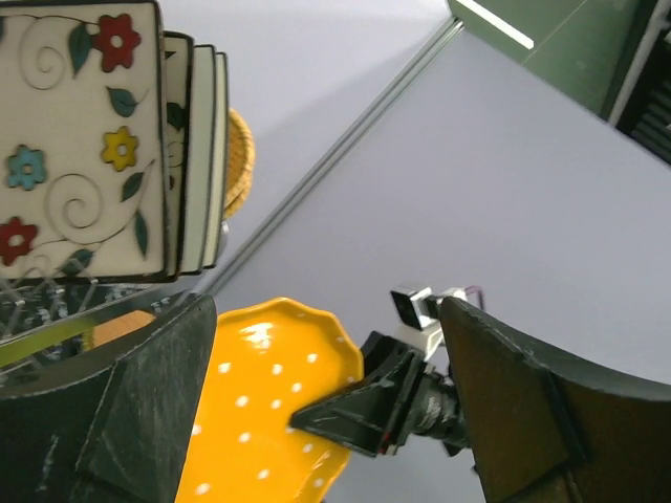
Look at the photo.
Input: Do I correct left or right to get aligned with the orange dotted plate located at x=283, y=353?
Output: Looks like left.
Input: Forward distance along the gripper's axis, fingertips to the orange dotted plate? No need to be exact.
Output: 72 millimetres from the fingertips.
